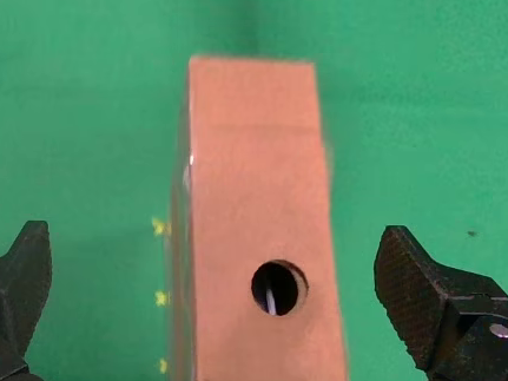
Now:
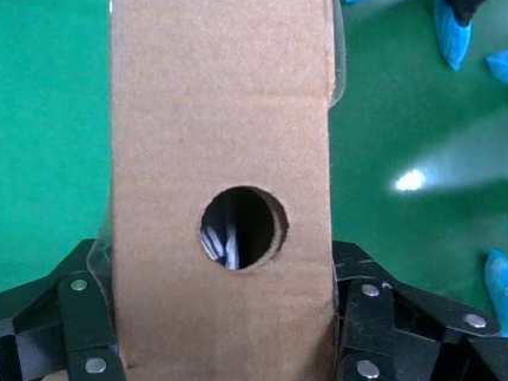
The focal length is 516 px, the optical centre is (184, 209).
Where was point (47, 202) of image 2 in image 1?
[378, 351]
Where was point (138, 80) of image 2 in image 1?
moved
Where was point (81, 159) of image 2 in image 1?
hidden
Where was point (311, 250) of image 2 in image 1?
moved
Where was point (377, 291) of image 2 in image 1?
on the gripper
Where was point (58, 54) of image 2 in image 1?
[366, 157]
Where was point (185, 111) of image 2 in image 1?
moved
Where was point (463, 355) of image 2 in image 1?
on the gripper
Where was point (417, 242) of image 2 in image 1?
out of view
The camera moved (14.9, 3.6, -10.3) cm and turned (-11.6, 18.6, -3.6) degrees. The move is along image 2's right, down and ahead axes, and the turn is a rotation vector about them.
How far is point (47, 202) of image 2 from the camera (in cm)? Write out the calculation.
Same point in image 1: (378, 351)
Lens distortion: small
With the camera's turn undone = (378, 351) rotated by (11.6, -18.6, 3.6) degrees = (193, 243)
Disparity in x = 193 − 47 = 146 px
Pixels from centre = 193 − 184 = 9 px
Depth = (focal length × move right − pixels from centre × move ahead) / disparity = (516 × 14.9 − 9 × (-10.3)) / 146 = (7688.4 − (-92.7)) / 146 = 7781.1 / 146 = 53.3 cm
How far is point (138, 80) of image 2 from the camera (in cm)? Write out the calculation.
Same point in image 1: it moved, so can't triangulate
Depth by eye ≈ 11.1 cm
